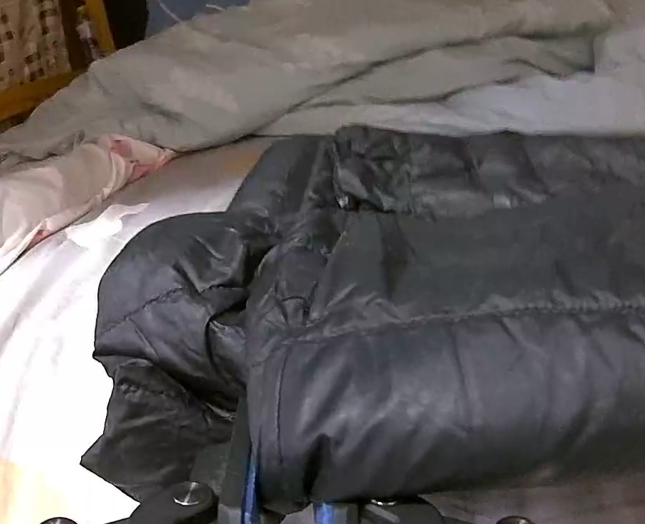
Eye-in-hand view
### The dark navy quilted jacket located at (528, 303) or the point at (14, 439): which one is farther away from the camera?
the point at (14, 439)

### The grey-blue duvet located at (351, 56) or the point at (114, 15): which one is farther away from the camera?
the point at (114, 15)

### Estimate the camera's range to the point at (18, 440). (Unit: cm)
about 17.0 cm

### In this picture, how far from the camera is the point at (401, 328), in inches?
about 3.8 in

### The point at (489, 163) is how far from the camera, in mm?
about 287 mm

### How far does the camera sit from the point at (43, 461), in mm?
about 160 mm

